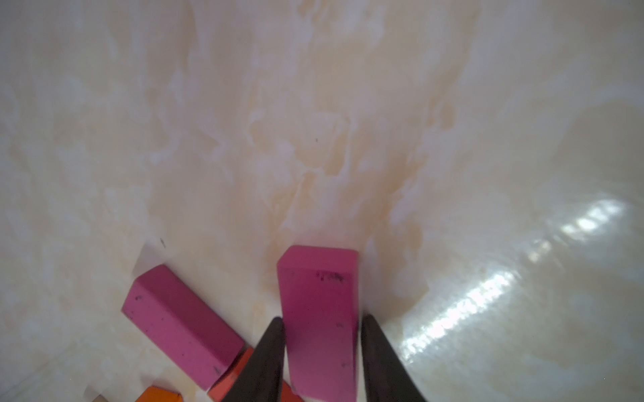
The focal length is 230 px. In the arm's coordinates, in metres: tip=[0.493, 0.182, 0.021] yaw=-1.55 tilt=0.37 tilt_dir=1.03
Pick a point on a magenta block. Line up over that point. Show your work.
Magenta block: at (164, 309)
Spot straight below the gripper: (320, 330)
Gap right in the picture ≈ -0.076 m
Gap up in the picture ≈ -0.002 m
Picture right, in the arm's axes = (cos(yaw), sin(yaw)) = (cos(-1.55), sin(-1.55)) = (0.021, -1.000)
Picture up, in the arm's axes = (-sin(yaw), cos(yaw)) = (1.000, 0.021)
Move = gap right × picture right + gap up × picture up = -0.076 × (0.021, -1.000) + (-0.002) × (1.000, 0.021) = (-0.004, 0.076) m
Target = tip + move = (0.493, 0.182) + (-0.004, 0.076) = (0.489, 0.258) m
Distance to move = √((-0.004)² + 0.076²) = 0.076 m
Lined up already (within 0.02 m)? 0.076 ≥ 0.02, so no
